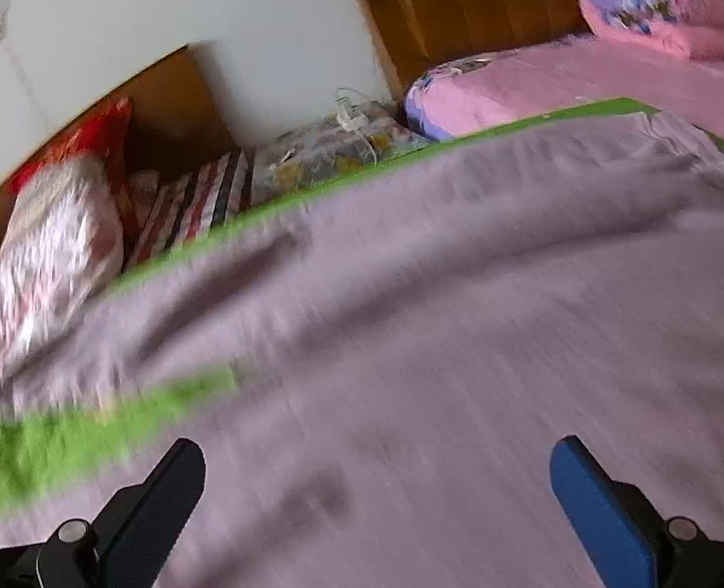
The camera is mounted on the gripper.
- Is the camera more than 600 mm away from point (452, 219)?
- No
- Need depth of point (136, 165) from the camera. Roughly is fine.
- I'd say 139 cm.
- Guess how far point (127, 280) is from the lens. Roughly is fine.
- The camera is 51 cm from point (127, 280).
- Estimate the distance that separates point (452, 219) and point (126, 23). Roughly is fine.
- It's about 154 cm.
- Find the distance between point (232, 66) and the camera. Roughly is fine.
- Looks like 131 cm.
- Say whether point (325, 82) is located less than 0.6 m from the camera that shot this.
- No
